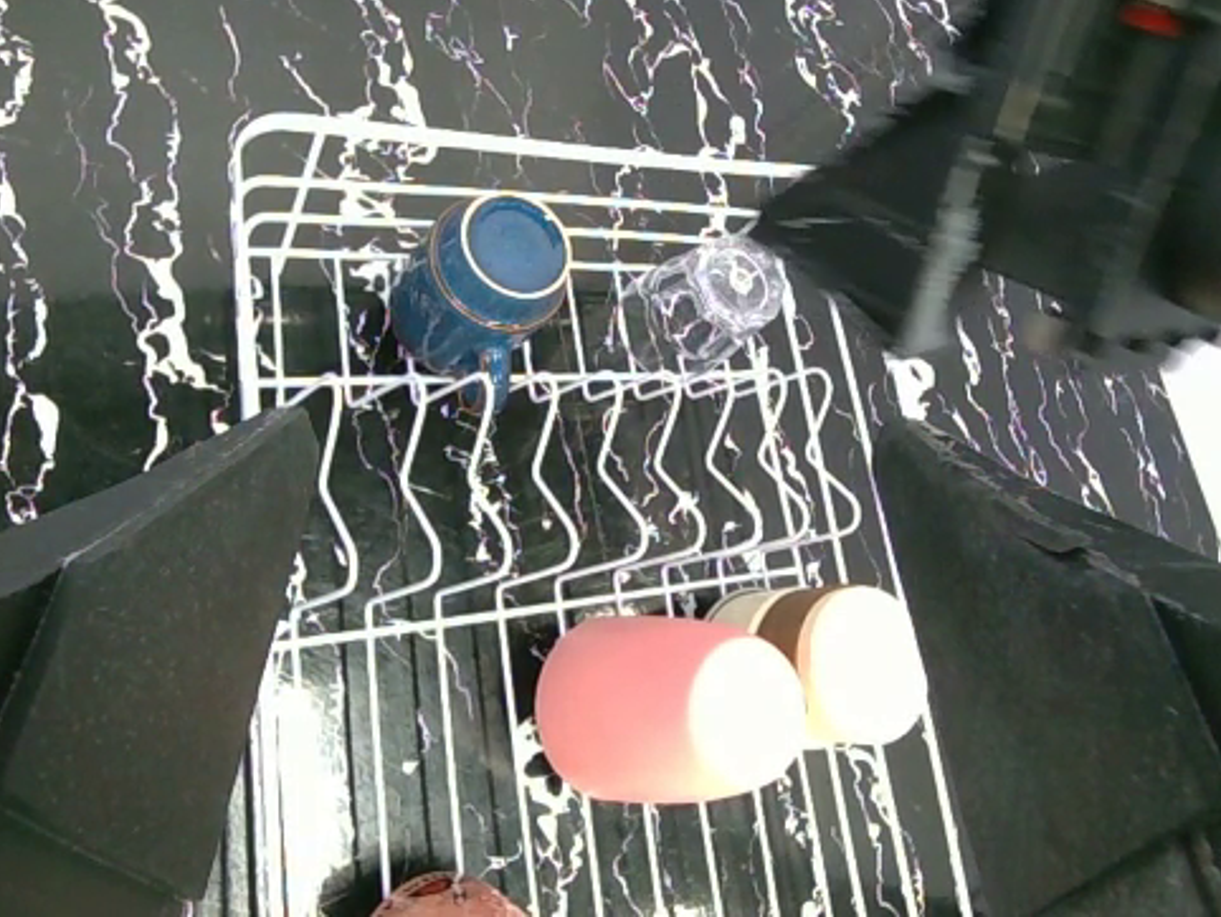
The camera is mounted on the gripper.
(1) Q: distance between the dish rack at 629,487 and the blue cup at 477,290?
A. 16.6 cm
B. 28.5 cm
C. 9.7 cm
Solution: A. 16.6 cm
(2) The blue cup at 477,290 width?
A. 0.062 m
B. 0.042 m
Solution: A. 0.062 m
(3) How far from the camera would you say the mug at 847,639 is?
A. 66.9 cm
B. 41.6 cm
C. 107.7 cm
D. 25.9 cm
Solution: B. 41.6 cm
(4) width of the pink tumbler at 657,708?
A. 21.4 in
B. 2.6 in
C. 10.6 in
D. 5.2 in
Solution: B. 2.6 in
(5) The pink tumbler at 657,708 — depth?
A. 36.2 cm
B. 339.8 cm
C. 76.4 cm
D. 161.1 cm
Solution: A. 36.2 cm
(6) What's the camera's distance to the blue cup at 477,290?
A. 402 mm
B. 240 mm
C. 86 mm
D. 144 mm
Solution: A. 402 mm
